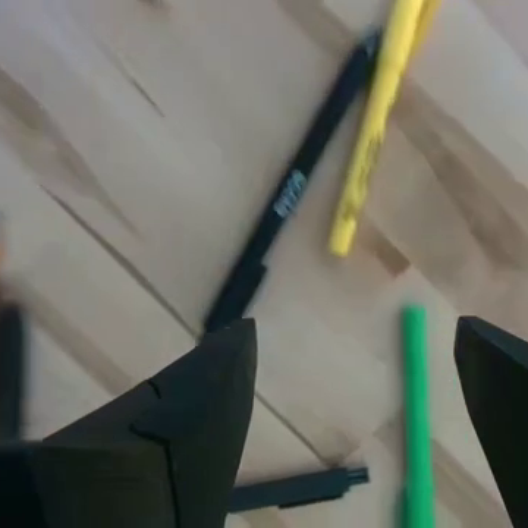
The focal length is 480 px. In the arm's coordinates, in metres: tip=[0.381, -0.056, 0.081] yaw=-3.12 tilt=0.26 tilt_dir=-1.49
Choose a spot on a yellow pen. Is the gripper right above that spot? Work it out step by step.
Yellow pen: at (377, 119)
Spot straight below the gripper: (349, 285)
Gap right in the picture ≈ 0.009 m
Gap up in the picture ≈ 0.067 m
Picture right, in the arm's axes = (cos(yaw), sin(yaw)) = (cos(-3.12), sin(-3.12)) = (-1.000, -0.022)
Picture up, in the arm's axes = (-sin(yaw), cos(yaw)) = (0.022, -1.000)
Move = gap right * picture right + gap up * picture up = 0.009 * (-1.000, -0.022) + 0.067 * (0.022, -1.000) = (-0.008, -0.067) m
Target = tip + move = (0.381, -0.056) + (-0.008, -0.067) = (0.373, -0.123) m
Length of the move = sqrt((-0.008)^2 + (-0.067)^2) = 0.067 m
Lined up (within 0.02 m)? 0.067 >= 0.02, so no
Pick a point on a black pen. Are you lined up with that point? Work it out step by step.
Black pen: at (288, 198)
Spot straight below the gripper: (349, 285)
Gap right in the picture ≈ -0.025 m
Gap up in the picture ≈ 0.036 m
Picture right, in the arm's axes = (cos(yaw), sin(yaw)) = (cos(-3.12), sin(-3.12)) = (-1.000, -0.022)
Picture up, in the arm's axes = (-sin(yaw), cos(yaw)) = (0.022, -1.000)
Move = gap right * picture right + gap up * picture up = -0.025 * (-1.000, -0.022) + 0.036 * (0.022, -1.000) = (0.026, -0.035) m
Target = tip + move = (0.381, -0.056) + (0.026, -0.035) = (0.407, -0.091) m
Length of the move = sqrt(0.026^2 + (-0.035)^2) = 0.044 m
Lined up (within 0.02 m)? 0.044 >= 0.02, so no
